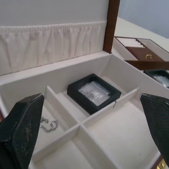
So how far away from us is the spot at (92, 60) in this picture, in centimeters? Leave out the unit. 24.5
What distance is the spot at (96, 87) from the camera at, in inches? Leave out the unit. 10.0
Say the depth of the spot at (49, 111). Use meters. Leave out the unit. 0.202
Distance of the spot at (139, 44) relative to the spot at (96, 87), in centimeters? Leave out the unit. 27.3
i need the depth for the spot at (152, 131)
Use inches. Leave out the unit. 3.4
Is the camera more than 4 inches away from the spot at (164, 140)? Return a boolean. false
